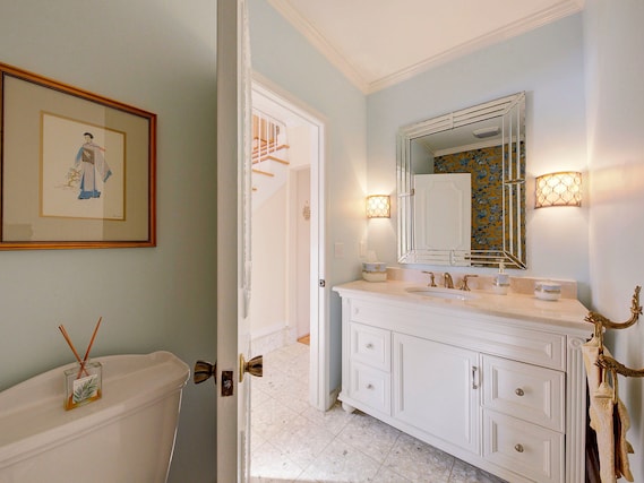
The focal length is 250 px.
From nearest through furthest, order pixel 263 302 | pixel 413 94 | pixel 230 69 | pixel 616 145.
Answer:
pixel 230 69
pixel 616 145
pixel 413 94
pixel 263 302

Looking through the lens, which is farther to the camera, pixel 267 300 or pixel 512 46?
pixel 267 300

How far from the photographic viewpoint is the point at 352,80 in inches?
81.2

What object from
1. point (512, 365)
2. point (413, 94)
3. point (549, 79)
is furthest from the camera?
point (413, 94)

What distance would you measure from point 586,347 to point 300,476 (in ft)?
4.49

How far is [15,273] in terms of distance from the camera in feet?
2.00

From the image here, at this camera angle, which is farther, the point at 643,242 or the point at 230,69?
the point at 643,242

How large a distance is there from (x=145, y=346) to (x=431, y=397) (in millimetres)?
1460

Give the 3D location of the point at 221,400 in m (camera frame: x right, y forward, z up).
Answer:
(-0.21, 0.51, -0.34)

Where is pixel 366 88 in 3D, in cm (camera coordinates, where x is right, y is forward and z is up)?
(37, 220, 135)

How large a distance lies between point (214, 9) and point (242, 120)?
87cm

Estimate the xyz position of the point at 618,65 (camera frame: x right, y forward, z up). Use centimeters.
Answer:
(96, 87, 58)

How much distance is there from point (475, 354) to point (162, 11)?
6.65 ft

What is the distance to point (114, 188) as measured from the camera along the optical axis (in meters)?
0.78

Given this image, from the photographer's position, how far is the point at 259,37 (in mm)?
1290

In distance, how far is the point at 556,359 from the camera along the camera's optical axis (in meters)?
1.11

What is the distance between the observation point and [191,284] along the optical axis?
983 millimetres

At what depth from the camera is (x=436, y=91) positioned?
193cm

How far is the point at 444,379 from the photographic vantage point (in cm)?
139

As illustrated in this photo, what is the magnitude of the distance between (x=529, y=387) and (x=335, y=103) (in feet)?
6.66

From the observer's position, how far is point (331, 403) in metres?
1.83

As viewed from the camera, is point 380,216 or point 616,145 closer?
point 616,145

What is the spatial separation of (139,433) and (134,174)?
0.80 meters
